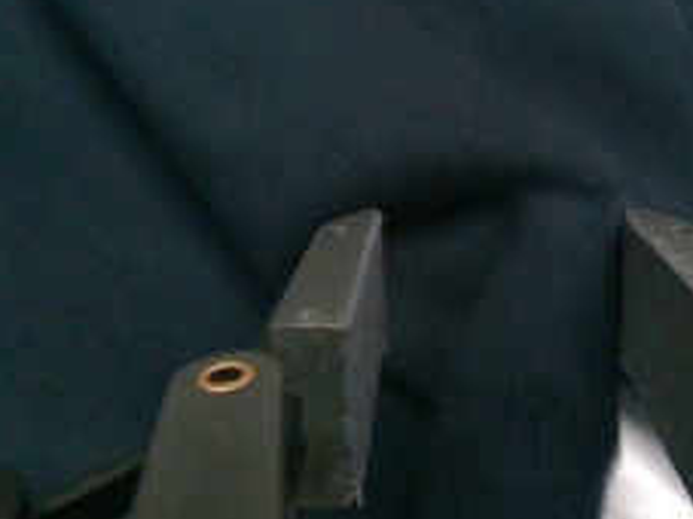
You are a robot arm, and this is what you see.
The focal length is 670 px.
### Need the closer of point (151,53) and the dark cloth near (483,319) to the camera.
The dark cloth near (483,319).

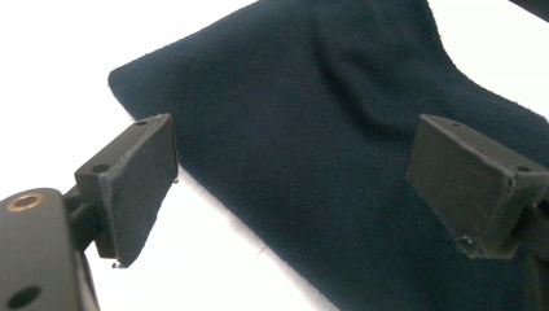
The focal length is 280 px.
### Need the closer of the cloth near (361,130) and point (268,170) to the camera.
Point (268,170).

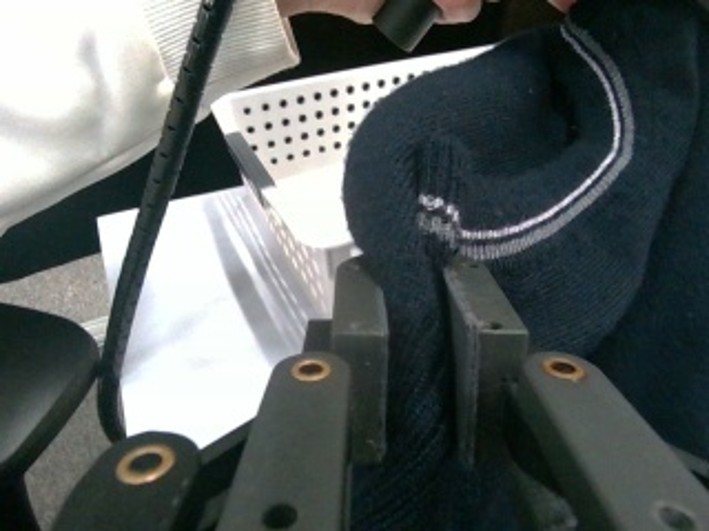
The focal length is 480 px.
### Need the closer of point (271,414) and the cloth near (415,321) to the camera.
Point (271,414).

